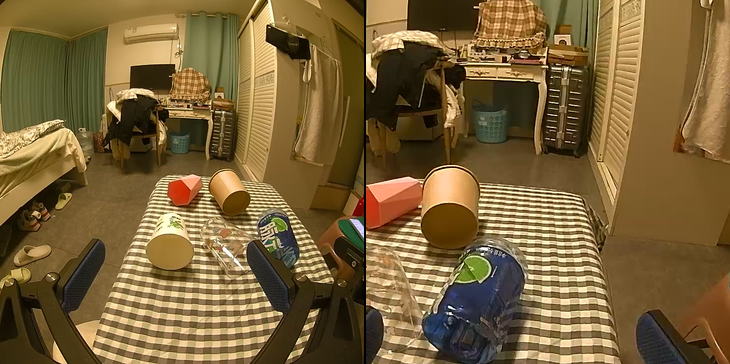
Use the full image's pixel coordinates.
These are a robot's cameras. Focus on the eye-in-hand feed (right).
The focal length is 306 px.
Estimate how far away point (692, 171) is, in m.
1.159
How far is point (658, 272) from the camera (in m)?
1.150
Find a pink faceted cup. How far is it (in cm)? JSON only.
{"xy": [388, 201], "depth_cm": 40.6}
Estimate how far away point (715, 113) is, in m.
0.971
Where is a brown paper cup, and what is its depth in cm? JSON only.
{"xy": [451, 207], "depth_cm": 36.0}
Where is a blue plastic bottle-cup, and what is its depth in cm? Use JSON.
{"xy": [479, 300], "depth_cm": 23.1}
